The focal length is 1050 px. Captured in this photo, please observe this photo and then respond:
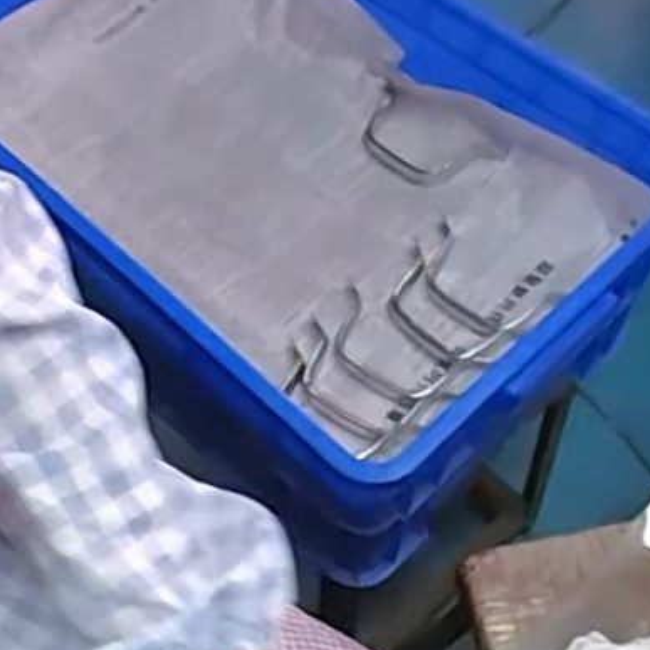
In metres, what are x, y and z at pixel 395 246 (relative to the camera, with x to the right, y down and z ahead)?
(0.055, -0.062, 0.837)

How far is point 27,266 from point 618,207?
0.552 m

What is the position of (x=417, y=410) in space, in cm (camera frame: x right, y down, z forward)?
(6.5, 6.1, 74.9)

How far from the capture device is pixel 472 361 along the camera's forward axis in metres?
0.774

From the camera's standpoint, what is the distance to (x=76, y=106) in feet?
2.961

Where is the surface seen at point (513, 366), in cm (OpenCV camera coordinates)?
(11.6, 2.6, 66.4)

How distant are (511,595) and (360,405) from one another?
239 millimetres

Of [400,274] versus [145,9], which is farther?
[145,9]

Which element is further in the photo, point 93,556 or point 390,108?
point 390,108

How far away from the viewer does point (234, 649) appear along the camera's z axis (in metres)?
0.370

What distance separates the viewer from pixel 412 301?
809mm

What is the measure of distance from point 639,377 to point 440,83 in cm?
85.5

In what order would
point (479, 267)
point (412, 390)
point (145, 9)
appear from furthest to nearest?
point (145, 9)
point (479, 267)
point (412, 390)

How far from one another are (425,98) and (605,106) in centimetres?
17.1

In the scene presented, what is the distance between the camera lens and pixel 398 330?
0.797 metres

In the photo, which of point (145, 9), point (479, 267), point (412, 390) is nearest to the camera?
point (412, 390)

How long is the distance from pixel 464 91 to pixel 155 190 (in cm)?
26.4

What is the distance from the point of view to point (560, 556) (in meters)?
0.875

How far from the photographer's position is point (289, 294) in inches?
31.88

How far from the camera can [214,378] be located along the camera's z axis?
679mm

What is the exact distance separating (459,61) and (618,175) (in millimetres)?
153

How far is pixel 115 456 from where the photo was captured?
381 millimetres

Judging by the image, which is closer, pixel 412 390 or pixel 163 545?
pixel 163 545
